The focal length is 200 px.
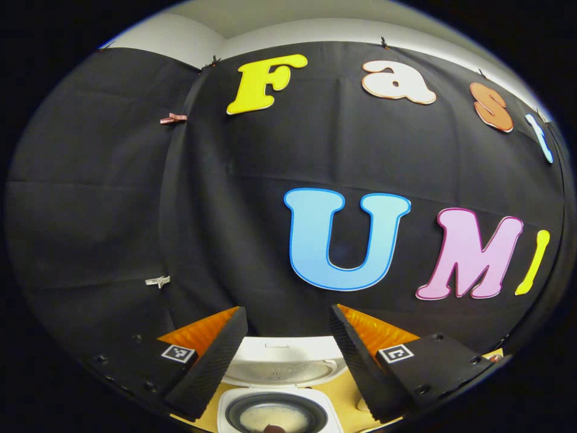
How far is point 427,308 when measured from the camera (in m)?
0.375

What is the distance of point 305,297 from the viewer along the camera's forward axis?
0.499 metres

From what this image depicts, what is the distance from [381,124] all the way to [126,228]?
86.4cm

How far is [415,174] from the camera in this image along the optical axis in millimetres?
401

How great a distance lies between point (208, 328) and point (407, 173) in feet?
1.686

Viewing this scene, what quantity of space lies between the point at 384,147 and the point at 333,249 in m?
0.331

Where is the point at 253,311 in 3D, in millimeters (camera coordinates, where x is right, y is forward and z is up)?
(-112, 540, -346)

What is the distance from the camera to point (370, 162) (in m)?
0.439

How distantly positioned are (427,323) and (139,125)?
1.194 m

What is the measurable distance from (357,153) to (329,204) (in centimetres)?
16.7

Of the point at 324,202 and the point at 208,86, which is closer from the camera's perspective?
the point at 324,202

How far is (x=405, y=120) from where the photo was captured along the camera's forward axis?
393 millimetres

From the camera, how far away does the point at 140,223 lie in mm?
525

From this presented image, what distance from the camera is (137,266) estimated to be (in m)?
0.509

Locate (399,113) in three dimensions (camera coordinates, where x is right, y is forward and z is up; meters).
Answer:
(0.308, 0.396, 0.326)

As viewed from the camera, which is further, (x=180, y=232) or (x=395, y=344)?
(x=180, y=232)

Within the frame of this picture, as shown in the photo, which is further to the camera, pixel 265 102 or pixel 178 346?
pixel 265 102

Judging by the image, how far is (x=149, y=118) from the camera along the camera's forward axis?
0.483 metres

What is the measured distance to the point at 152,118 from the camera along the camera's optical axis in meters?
0.492

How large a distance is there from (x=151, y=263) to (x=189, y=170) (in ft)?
1.347

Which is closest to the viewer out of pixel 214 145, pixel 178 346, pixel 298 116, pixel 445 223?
pixel 178 346

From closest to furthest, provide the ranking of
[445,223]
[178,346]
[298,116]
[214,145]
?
[178,346]
[445,223]
[298,116]
[214,145]

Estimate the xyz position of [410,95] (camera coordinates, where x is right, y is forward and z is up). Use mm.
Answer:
(361, 367, 406)
